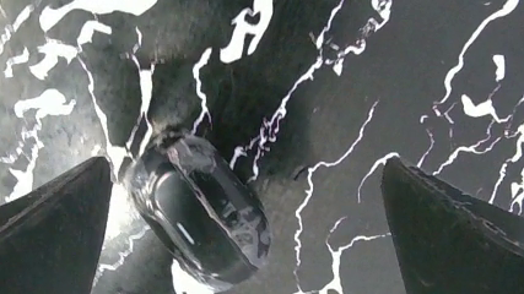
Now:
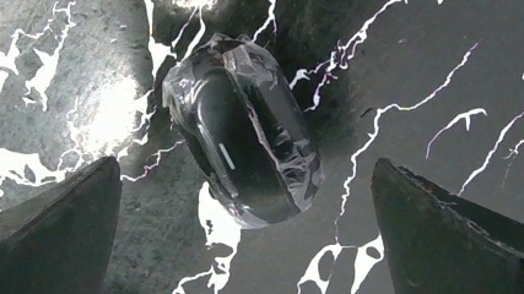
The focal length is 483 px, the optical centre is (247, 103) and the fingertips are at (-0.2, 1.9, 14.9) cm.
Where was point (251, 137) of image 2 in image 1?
[203, 213]
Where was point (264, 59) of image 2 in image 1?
[202, 147]
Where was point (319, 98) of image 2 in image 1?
[258, 169]
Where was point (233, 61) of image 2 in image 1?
[176, 155]
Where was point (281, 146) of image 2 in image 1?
[229, 216]
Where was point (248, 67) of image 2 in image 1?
[189, 157]
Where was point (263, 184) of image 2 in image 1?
[220, 251]
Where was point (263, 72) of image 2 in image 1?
[202, 159]
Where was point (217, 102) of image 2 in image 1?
[169, 189]
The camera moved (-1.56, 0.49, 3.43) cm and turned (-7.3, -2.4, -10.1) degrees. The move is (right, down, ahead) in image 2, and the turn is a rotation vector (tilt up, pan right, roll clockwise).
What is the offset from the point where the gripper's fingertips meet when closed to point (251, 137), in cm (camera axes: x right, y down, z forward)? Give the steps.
In image 1: (203, 213)
Lens distortion: small
Without the rotation = (203, 213) rotated by (7.3, 2.4, 10.1) degrees = (211, 142)
Parallax in x = 211 - 251 = -40 px
Pixels from centre = 211 - 247 = -36 px
Depth = (focal length * move right - pixels from centre * move ahead) / parallax = (483 * (-1.56) - (-36) * 3.43) / (-40) = (-753.48 - (-123.48)) / (-40) = -630 / (-40) = 15.8 cm
Right of the camera = (x - centre x) * depth / focal length = (251 - 247) * 15.8 / 483 = 0.1 cm
Down from the camera = (y - centre y) * depth / focal length = (137 - 103) * 15.8 / 483 = 1.1 cm
Offset = (right, down, depth) - fingertips = (0.1, 1.1, 15.8) - (-0.2, 1.9, 14.9) = (0.3, -0.8, 0.9) cm
Between the fingers? maybe
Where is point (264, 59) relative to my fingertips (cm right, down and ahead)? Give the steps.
In image 1: (202, 147)
Lens distortion: small
Without the rotation = (202, 147) rotated by (7.3, 2.4, 10.1) degrees = (221, 79)
Parallax in x = 221 - 264 = -43 px
Pixels from centre = 221 - 247 = -26 px
Depth = (focal length * move right - pixels from centre * move ahead) / parallax = (483 * (-1.56) - (-26) * 3.43) / (-43) = (-753.48 - (-89.18)) / (-43) = -664.3 / (-43) = 15.4 cm
Right of the camera = (x - centre x) * depth / focal length = (264 - 247) * 15.4 / 483 = 0.5 cm
Down from the camera = (y - centre y) * depth / focal length = (59 - 103) * 15.4 / 483 = -1.4 cm
Offset = (right, down, depth) - fingertips = (0.5, -1.4, 15.4) - (-0.2, 1.9, 14.9) = (0.7, -3.3, 0.5) cm
Between the fingers? no
